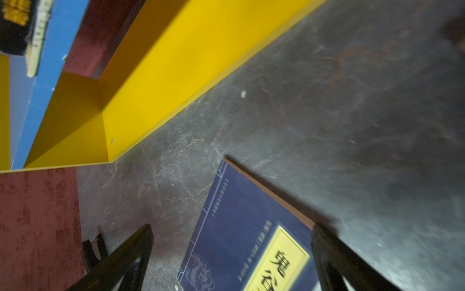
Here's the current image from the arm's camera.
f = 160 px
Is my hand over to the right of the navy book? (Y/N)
N

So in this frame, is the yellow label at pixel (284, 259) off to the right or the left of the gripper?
Right

